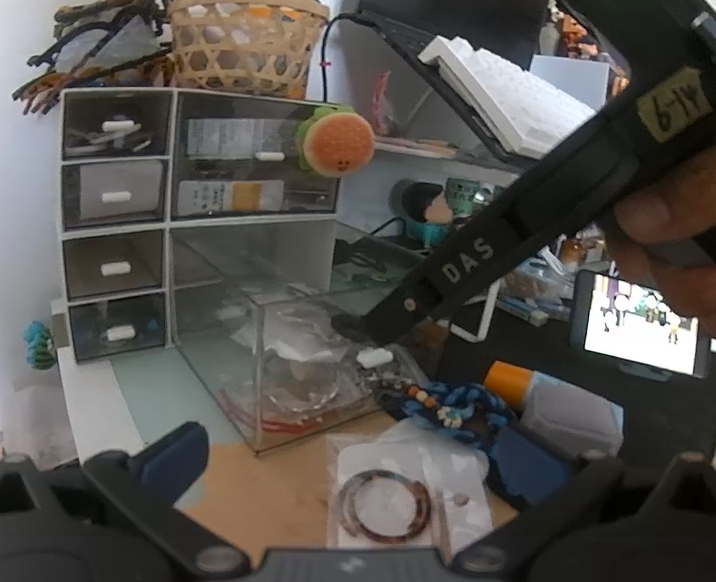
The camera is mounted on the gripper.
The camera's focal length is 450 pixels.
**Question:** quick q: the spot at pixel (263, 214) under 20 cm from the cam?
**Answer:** no

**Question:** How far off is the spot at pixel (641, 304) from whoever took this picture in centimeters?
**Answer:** About 36.8 cm from the camera.

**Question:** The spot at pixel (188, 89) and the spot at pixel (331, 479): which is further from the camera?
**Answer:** I think the spot at pixel (188, 89).

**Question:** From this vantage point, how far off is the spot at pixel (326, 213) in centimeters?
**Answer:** Depth: 36.6 cm.

